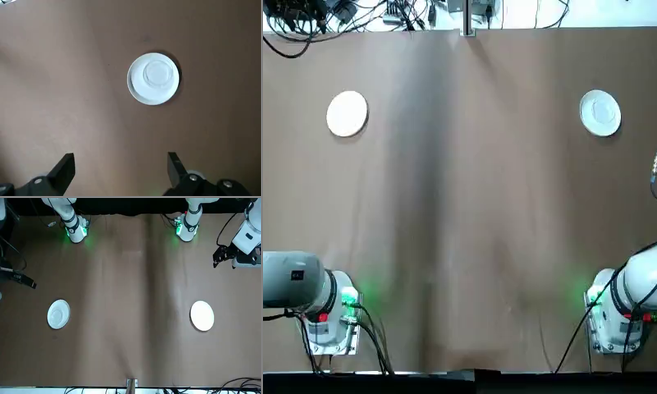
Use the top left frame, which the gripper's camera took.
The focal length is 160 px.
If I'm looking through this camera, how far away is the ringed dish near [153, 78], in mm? about 576 millimetres
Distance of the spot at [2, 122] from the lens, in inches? about 25.3 inches
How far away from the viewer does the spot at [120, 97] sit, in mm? about 600 millimetres
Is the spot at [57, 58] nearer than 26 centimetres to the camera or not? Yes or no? no
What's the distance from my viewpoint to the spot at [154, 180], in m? about 0.673 metres
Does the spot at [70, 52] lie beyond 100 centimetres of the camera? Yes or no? no
